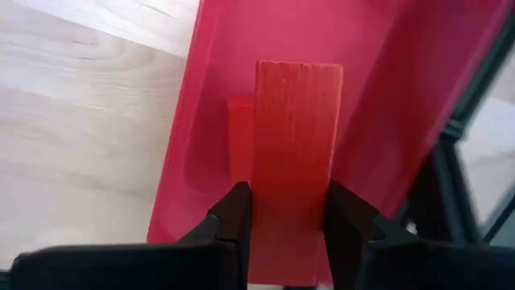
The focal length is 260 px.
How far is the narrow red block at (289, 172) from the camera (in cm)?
8.9
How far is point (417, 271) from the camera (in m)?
0.047
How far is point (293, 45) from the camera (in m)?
0.164
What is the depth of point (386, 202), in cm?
14.5
